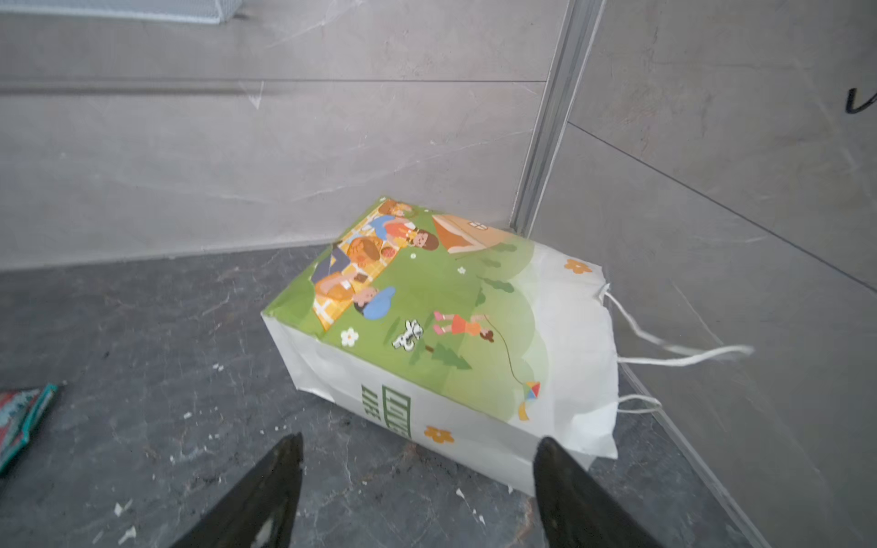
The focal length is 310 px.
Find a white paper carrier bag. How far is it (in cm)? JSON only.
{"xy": [443, 326], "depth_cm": 24.3}
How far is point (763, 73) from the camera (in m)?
0.274
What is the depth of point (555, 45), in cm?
45.1
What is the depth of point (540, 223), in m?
0.604
